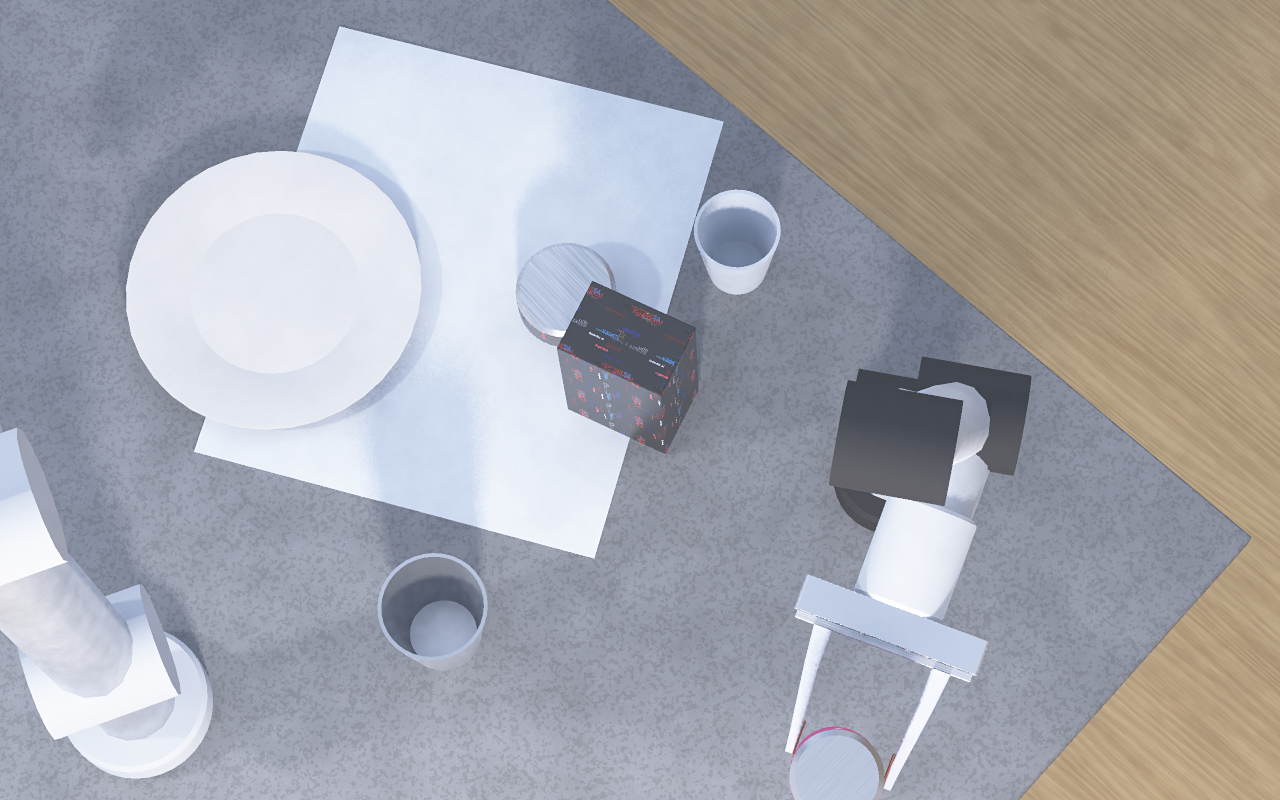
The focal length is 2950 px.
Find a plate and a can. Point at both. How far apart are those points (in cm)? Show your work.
Plate: at (273, 290), depth: about 253.2 cm
Can: at (558, 287), depth: about 249.1 cm
Gap across the image: about 24.6 cm
Depth gap = 253.2 - 249.1 = 4.1 cm
Distance = sqrt(gap across the image^2 + depth gap^2) = sqrt(24.6^2 + 4.1^2) = 24.9 cm
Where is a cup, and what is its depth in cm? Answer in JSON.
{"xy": [434, 610], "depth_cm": 244.2}
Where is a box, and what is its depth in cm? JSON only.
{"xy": [629, 367], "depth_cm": 233.5}
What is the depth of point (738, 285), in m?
2.489
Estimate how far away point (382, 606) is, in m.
2.353
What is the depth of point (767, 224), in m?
2.476
